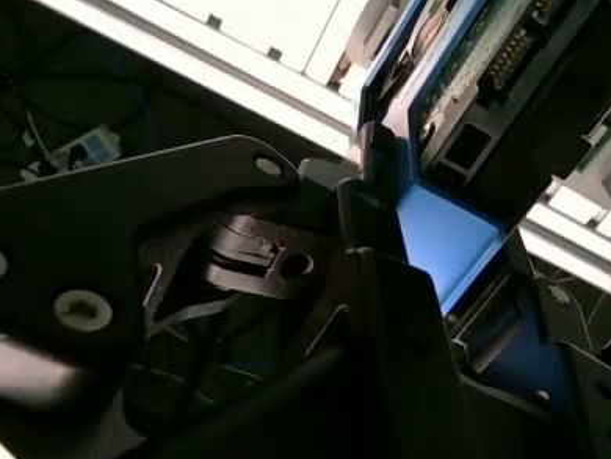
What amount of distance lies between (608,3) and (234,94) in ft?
1.01

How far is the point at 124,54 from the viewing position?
1.26 meters

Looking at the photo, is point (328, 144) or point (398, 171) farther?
point (328, 144)

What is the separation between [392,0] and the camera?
1.133 feet

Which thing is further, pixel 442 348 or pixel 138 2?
pixel 138 2

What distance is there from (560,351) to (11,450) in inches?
3.13

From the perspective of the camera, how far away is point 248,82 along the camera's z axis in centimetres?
39.2

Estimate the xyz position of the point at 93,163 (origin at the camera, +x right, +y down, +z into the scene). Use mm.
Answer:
(-449, -140, 1379)

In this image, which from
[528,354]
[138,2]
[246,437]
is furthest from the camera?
[138,2]

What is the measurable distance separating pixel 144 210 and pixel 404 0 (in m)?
0.29

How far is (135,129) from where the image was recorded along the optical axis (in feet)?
4.38

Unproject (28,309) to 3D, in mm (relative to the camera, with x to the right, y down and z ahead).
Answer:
(-30, 9, 70)

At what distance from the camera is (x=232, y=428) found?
0.07 m

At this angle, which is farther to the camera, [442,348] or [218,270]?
[218,270]

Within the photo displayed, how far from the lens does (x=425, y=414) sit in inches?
2.89

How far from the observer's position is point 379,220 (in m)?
0.11

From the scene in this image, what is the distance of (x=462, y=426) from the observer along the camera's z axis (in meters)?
0.07

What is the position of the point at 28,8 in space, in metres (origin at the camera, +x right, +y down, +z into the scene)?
(-0.525, -0.423, 1.245)

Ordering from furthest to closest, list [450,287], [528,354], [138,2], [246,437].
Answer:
1. [138,2]
2. [450,287]
3. [528,354]
4. [246,437]

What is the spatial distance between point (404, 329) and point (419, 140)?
71 mm

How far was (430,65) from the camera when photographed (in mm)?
161

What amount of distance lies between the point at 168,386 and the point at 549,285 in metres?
1.55

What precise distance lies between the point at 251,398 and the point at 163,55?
34.6 cm
